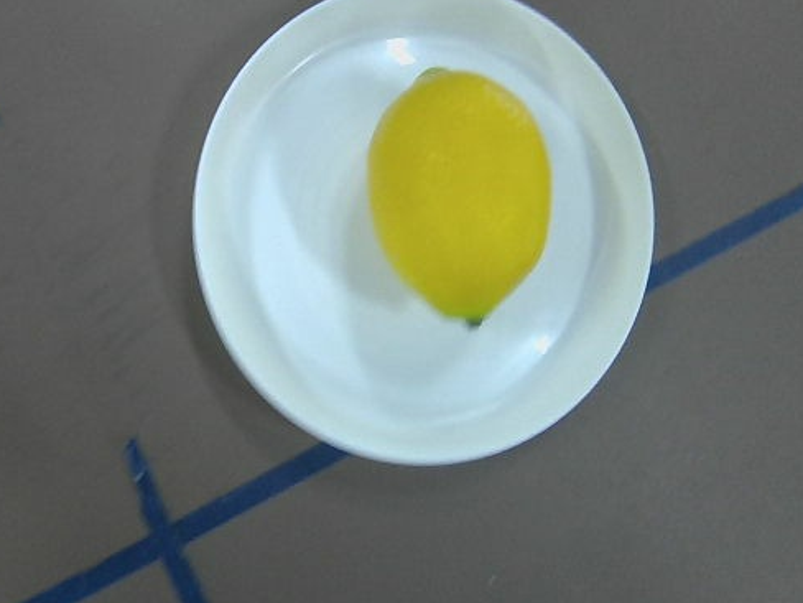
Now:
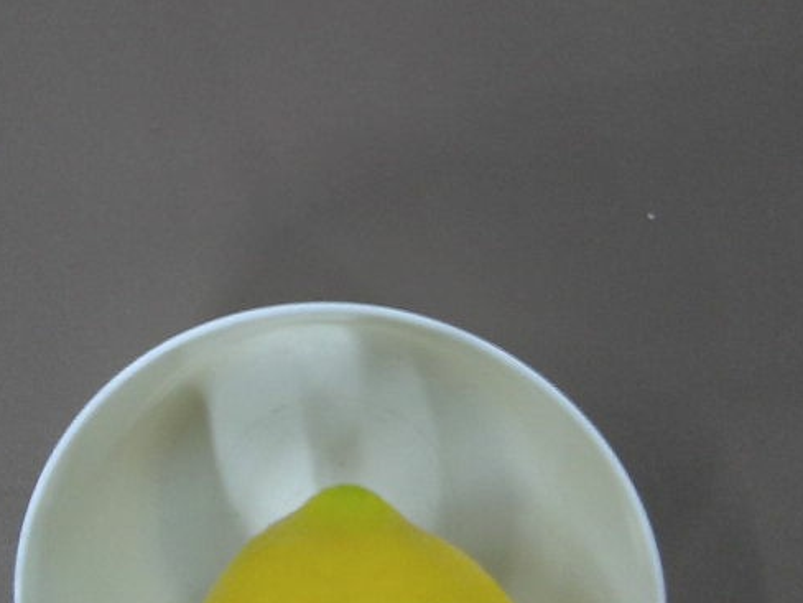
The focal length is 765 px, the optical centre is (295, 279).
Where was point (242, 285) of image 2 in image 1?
out of view
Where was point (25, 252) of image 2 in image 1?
out of view
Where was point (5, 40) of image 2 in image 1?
out of view
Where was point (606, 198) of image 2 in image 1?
out of view
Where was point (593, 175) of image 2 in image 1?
out of view
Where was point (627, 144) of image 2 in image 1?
out of view
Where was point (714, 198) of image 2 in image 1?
out of view
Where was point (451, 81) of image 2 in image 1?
out of view
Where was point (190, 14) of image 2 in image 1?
out of view
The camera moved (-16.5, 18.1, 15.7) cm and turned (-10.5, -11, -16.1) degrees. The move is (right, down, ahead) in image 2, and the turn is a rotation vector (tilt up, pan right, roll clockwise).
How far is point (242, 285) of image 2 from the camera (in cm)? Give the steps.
Same point in image 1: out of view, so can't triangulate
Estimated depth ~ 18.2 cm
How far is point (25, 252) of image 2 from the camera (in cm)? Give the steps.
Same point in image 1: out of view, so can't triangulate
Estimated depth ~ 18.5 cm
